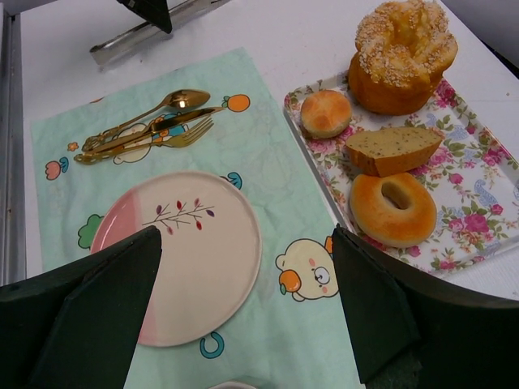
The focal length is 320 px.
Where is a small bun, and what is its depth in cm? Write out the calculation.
Pixel: (325, 113)
Opposite edges: (300, 114), (351, 114)
Size in the image = 351 - 300 = 51 px
True size ≈ 6.4 cm
Depth = focal length * true size / size in the image = 320 * 6.4 / 51 = 40.2 cm
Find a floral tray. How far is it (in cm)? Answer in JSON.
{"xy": [478, 203], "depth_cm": 36.2}
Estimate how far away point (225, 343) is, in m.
0.33
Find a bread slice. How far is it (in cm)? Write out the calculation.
Pixel: (393, 149)
Opposite edges: (348, 157), (439, 144)
Size in the image = sqrt((439 - 348)^2 + (157 - 144)^2) = 92 px
True size ≈ 10.2 cm
Depth = focal length * true size / size in the image = 320 * 10.2 / 92 = 35.5 cm
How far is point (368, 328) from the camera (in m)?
0.10
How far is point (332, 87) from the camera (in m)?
0.45
